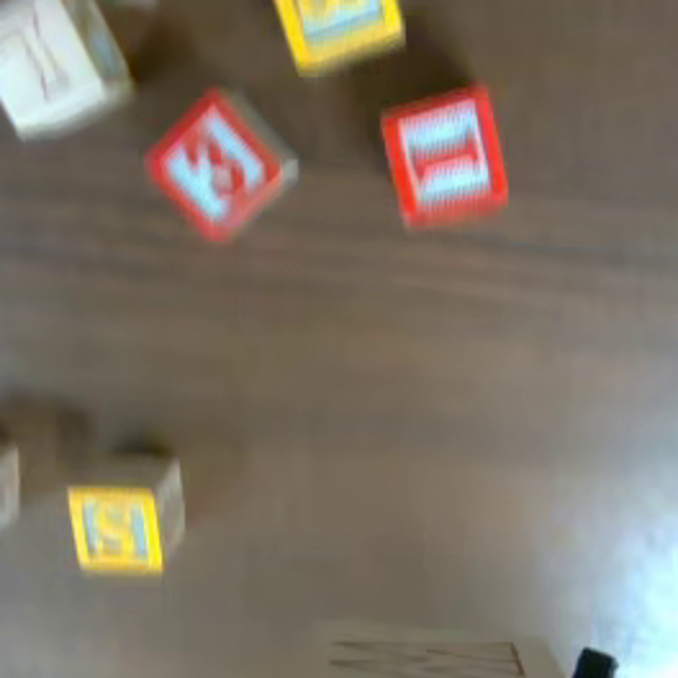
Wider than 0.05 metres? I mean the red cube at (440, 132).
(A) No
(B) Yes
A
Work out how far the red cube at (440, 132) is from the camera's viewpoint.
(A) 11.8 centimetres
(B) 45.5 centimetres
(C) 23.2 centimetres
C
